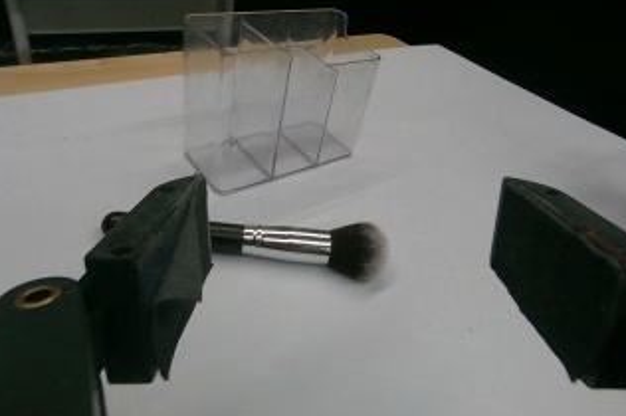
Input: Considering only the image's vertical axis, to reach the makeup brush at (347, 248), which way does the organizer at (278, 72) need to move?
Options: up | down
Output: down
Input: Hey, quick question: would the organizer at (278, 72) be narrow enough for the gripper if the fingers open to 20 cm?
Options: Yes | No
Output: Yes
